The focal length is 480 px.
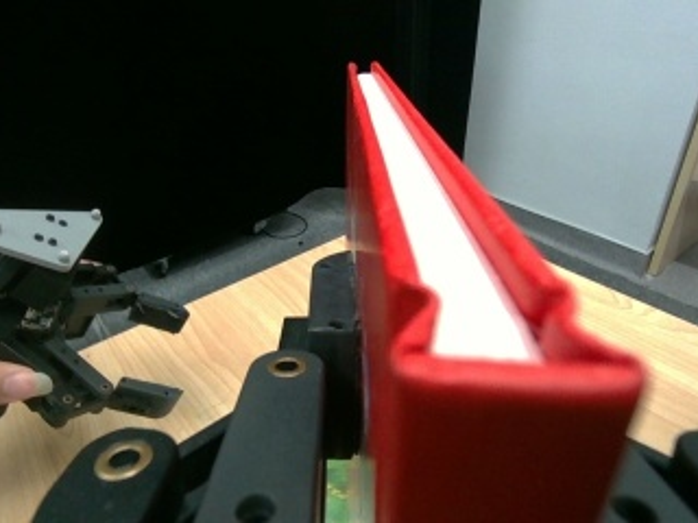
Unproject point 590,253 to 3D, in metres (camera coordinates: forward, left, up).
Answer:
(1.598, -0.807, 0.026)

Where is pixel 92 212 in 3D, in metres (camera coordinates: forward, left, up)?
(0.298, 0.164, 0.031)

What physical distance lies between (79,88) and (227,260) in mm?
750

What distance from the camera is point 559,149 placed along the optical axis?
5.083ft

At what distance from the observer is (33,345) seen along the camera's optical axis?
0.27m

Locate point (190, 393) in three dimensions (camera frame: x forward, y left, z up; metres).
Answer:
(0.386, 0.130, -0.109)

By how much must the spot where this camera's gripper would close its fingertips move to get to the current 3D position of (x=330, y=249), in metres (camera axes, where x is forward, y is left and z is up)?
(0.453, 0.029, 0.021)

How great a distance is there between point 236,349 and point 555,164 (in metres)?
1.45

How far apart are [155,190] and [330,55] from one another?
70.4 cm

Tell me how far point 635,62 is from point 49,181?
5.122 ft

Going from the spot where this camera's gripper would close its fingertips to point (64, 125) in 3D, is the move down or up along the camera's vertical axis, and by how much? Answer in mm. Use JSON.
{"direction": "up", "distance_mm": 338}

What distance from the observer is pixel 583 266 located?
5.078ft

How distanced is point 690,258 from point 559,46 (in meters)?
0.81

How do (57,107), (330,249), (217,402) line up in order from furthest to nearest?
(57,107) → (330,249) → (217,402)

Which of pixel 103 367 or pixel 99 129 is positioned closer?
pixel 103 367

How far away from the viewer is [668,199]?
1.36 m

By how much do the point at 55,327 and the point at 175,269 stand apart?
1.45 meters

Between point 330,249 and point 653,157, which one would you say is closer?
point 330,249

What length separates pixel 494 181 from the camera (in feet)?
5.95

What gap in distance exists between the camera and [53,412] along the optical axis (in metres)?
0.26

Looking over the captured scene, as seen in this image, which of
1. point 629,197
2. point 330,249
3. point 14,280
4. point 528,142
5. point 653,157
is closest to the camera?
point 14,280

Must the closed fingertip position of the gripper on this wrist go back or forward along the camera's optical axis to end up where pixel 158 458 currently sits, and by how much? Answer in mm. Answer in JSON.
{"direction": "back", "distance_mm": 56}

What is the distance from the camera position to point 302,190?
176.9 centimetres

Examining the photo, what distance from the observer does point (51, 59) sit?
1.05m

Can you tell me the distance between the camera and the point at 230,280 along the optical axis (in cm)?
159.3

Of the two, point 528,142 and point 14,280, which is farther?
point 528,142

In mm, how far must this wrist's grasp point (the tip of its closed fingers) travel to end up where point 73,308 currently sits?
272
